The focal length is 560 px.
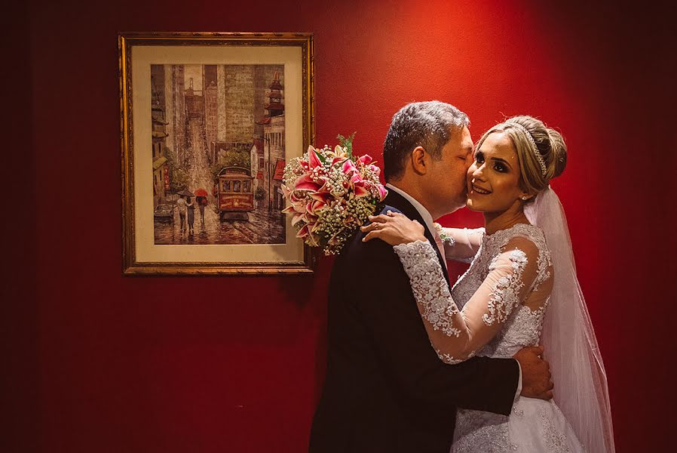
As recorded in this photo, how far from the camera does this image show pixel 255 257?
8.79ft

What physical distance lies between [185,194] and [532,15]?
73.0 inches

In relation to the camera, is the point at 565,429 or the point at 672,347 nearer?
the point at 565,429

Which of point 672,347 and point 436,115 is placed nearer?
point 436,115

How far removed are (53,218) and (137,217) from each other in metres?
0.41

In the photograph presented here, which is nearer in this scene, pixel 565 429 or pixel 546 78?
pixel 565 429

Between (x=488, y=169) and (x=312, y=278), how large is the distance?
1.02 metres

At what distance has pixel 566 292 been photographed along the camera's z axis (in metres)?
2.18

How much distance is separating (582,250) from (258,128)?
168 centimetres

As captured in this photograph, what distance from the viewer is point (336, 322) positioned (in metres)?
2.12

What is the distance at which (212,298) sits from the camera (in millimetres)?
2713

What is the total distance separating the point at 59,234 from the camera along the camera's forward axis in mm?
2688

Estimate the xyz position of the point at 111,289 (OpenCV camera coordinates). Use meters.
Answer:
(-1.10, 0.30, 2.71)

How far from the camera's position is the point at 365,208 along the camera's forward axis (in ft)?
7.11

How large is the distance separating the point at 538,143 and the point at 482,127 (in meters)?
0.57

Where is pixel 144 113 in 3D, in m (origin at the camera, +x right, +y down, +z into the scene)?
(-0.91, -0.53, 2.62)

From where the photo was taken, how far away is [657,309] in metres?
2.76

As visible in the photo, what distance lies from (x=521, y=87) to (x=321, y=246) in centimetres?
126

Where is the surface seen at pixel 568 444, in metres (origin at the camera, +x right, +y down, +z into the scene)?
(0.86, 0.82, 2.10)

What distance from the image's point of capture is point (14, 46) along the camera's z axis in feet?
8.55

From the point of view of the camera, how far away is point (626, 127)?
8.87 feet
